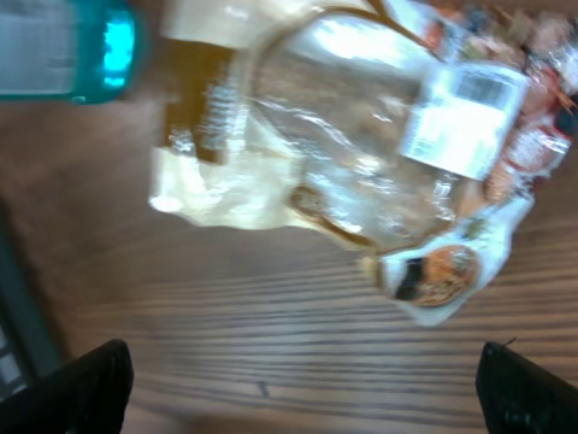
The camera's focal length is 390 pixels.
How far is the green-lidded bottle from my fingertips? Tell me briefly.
9.9 inches in a straight line.
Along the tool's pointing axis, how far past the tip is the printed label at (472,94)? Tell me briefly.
About 4.6 inches.
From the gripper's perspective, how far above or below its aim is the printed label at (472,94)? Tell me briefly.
1.9 inches up.
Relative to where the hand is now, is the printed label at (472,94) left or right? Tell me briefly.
Right, that's it.
